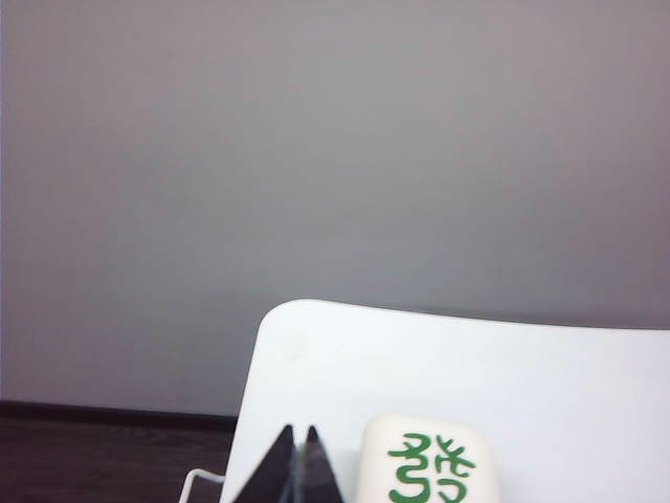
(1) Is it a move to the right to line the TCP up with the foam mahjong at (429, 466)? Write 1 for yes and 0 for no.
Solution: 1
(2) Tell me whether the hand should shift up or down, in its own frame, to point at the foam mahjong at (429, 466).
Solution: It's down in the gripper's frame.
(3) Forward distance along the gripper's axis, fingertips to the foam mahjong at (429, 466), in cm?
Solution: The foam mahjong at (429, 466): 11.8 cm.
